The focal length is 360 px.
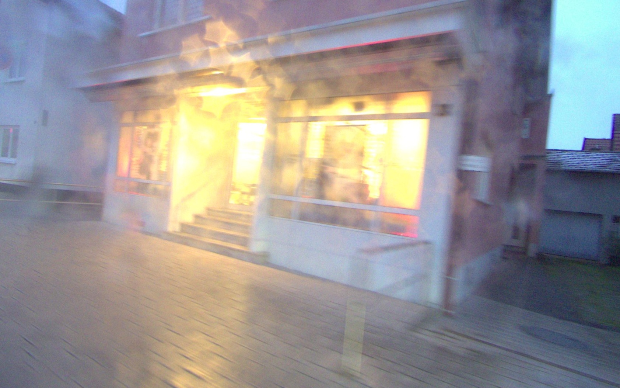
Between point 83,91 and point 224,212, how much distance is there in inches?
190

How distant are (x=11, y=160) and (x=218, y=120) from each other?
928 cm

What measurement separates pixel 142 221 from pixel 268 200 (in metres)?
3.90

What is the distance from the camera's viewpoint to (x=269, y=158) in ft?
21.1

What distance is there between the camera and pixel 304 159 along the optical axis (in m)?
6.30

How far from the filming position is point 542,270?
12.6m

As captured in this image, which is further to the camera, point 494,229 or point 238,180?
point 494,229

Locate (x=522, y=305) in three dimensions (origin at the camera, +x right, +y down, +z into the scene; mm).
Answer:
(4203, 2137, 7356)

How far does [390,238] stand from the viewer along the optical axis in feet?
17.6

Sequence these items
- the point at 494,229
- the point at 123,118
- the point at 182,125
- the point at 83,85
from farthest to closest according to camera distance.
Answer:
the point at 494,229, the point at 123,118, the point at 83,85, the point at 182,125

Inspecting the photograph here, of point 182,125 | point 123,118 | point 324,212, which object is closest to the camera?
point 324,212

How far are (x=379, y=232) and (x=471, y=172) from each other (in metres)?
1.49

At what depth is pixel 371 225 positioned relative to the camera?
5616mm

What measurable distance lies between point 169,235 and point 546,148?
15.8m

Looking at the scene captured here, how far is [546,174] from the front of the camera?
15.9 meters

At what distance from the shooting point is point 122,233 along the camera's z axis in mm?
8124

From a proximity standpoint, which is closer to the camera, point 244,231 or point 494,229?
point 244,231

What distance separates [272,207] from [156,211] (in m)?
3.40

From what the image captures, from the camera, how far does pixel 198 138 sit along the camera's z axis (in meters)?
8.07

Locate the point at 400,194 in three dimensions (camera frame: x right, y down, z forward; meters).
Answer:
(1.32, 0.01, 5.37)

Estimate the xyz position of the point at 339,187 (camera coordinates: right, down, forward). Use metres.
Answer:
(0.47, -0.09, 5.95)

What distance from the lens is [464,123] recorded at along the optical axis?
17.7 feet

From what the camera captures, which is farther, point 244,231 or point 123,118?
point 123,118
